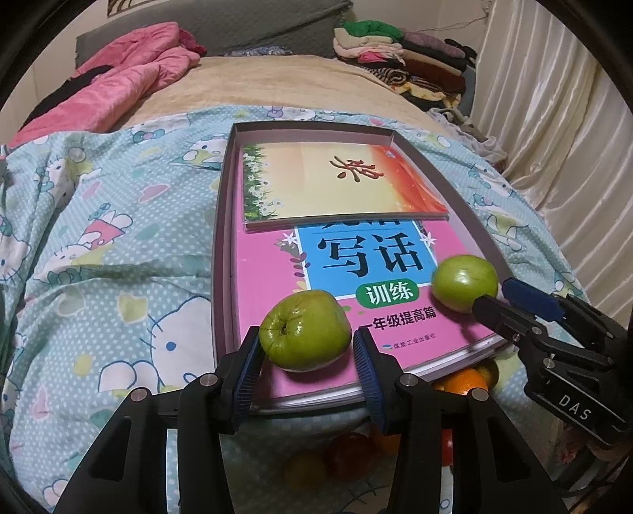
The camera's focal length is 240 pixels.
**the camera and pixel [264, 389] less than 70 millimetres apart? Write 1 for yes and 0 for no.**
0

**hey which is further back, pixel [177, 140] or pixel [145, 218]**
Pixel [177, 140]

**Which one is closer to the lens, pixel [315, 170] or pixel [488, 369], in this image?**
Pixel [488, 369]

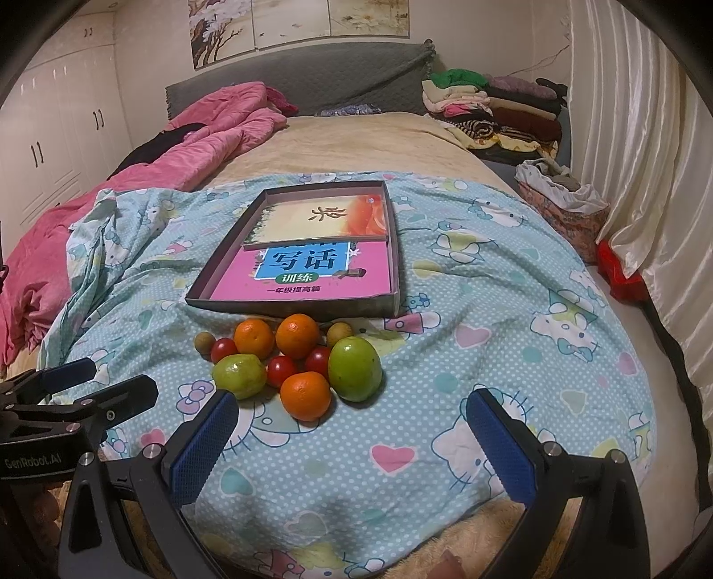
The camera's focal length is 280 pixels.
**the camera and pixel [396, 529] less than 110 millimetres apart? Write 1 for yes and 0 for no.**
0

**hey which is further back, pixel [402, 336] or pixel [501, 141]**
Pixel [501, 141]

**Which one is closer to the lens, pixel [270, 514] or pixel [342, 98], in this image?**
Pixel [270, 514]

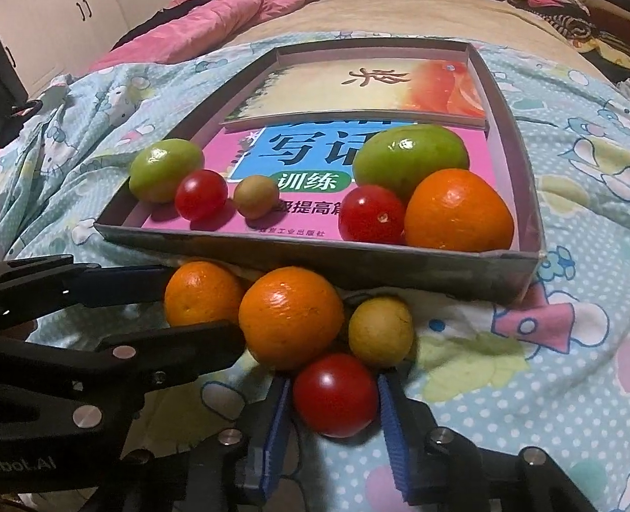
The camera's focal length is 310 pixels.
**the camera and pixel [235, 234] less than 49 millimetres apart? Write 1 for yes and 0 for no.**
0

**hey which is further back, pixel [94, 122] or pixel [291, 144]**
Pixel [94, 122]

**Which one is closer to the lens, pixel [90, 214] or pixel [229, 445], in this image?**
Pixel [229, 445]

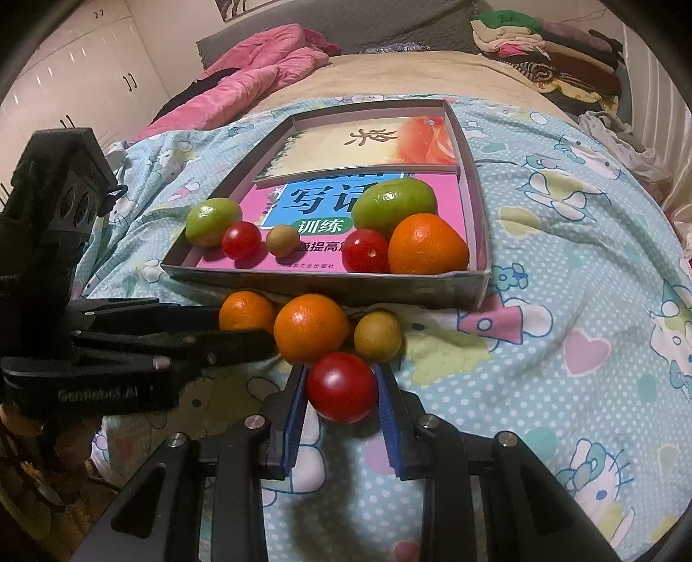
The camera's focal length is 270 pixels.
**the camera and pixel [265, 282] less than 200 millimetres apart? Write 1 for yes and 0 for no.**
1

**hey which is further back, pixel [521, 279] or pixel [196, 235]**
Pixel [196, 235]

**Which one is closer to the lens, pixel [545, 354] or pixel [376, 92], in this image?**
Pixel [545, 354]

